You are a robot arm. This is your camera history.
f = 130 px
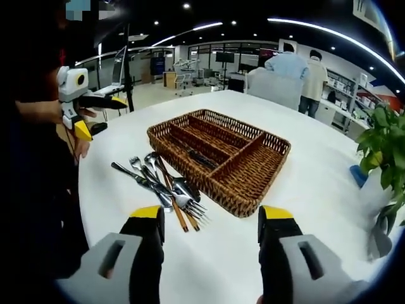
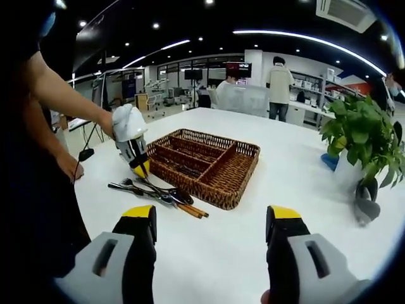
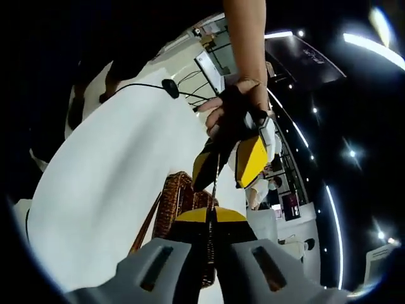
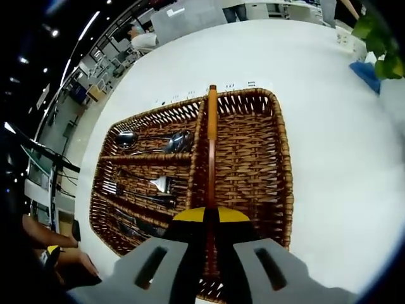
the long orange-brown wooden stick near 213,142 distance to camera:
4.8 inches
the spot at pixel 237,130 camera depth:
7.5 inches
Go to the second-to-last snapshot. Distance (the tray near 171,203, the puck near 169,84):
17.3 inches
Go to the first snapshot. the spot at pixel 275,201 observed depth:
9.6 inches
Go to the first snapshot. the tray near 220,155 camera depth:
12.4 inches
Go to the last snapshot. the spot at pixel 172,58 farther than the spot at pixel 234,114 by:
9.0 inches
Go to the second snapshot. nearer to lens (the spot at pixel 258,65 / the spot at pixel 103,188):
the spot at pixel 103,188
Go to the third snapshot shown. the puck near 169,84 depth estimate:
19.0 inches
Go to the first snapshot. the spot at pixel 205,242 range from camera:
7.1 inches
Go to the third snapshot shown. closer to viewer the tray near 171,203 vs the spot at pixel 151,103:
the tray near 171,203
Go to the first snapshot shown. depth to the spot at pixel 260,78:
40.4 inches
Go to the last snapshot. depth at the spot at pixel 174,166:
7.9 inches
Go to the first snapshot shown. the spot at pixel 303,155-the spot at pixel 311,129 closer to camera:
the spot at pixel 303,155
